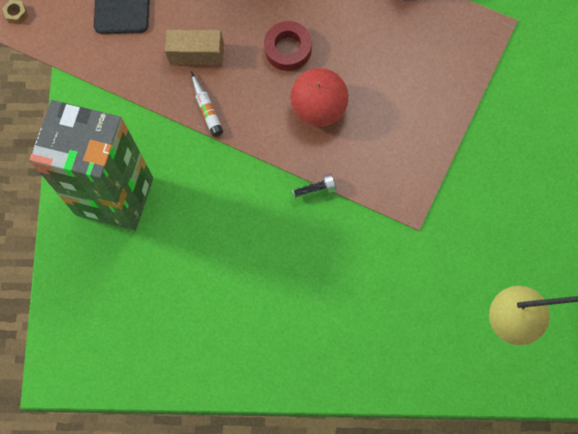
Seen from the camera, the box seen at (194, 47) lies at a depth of 4 feet.
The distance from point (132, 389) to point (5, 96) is 4 feet.
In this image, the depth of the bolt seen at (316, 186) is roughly 4 feet.
